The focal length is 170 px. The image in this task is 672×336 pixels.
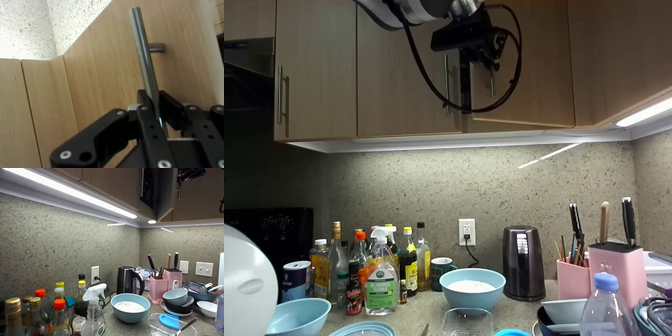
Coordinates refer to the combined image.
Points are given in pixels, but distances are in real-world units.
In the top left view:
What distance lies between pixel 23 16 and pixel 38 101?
0.545 metres

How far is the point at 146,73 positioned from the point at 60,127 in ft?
1.231

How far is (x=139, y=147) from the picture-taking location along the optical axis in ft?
0.295

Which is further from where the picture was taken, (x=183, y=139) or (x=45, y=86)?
(x=45, y=86)

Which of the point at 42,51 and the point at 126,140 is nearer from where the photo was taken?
the point at 126,140

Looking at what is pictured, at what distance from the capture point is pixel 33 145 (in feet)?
1.298

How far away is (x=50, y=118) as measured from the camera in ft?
1.458

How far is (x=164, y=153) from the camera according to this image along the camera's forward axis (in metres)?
0.074

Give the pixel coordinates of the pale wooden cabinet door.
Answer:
[114,72]

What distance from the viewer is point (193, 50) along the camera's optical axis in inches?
5.71

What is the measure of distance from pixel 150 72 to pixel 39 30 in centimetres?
82.7

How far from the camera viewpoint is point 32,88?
0.425 meters

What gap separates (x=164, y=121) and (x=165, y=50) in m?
0.073

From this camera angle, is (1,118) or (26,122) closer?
(1,118)

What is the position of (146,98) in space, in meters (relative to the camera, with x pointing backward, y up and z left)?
(-0.145, -0.013, -0.030)

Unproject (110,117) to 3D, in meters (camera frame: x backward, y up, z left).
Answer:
(-0.114, -0.023, 0.001)

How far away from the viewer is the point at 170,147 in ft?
0.265

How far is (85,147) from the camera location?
0.291 feet
